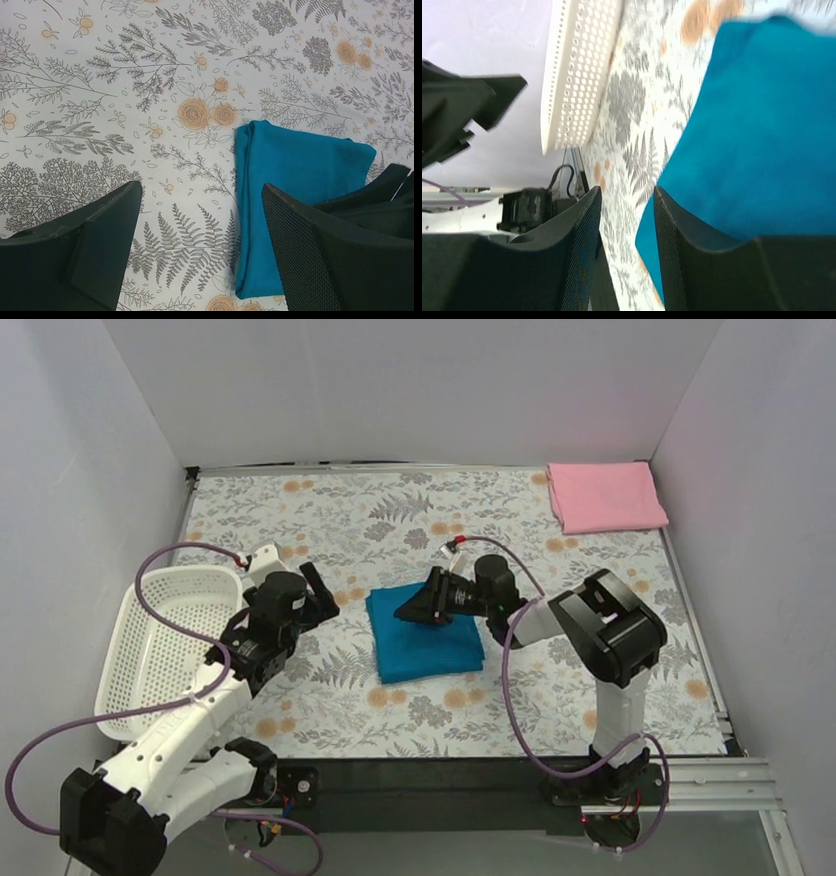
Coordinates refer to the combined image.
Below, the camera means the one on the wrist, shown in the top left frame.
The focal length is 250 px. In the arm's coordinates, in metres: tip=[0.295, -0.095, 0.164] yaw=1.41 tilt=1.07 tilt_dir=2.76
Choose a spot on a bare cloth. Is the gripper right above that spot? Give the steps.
Bare cloth: at (200, 188)
Going straight down, the gripper lands at: (154, 191)
Error right in the image ≈ 0.056 m
Error up in the image ≈ 0.005 m
Image right, in the arm's axes = (cos(yaw), sin(yaw)) = (cos(1.41), sin(1.41)) = (0.160, 0.987)
Image up, in the arm's axes = (-sin(yaw), cos(yaw)) = (-0.987, 0.160)
Move = error right · image right + error up · image up = 0.056 · (0.160, 0.987) + 0.005 · (-0.987, 0.160) = (0.004, 0.056) m
Goal = tip + move = (0.295, -0.095) + (0.004, 0.056) = (0.299, -0.039) m
Length of the move = √(0.004² + 0.056²) = 0.056 m
Lined up (within 0.02 m)? 0.056 ≥ 0.02, so no
